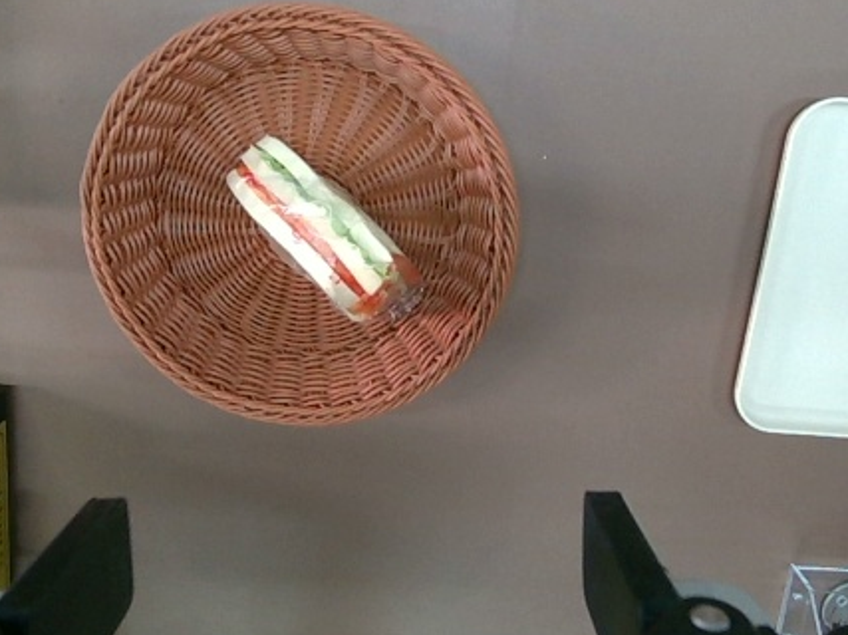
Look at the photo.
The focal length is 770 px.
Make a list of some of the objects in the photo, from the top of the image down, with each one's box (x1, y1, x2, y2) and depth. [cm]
1. brown wicker basket: [81, 4, 518, 425], 57.1 cm
2. wrapped sandwich: [226, 137, 421, 321], 48.3 cm

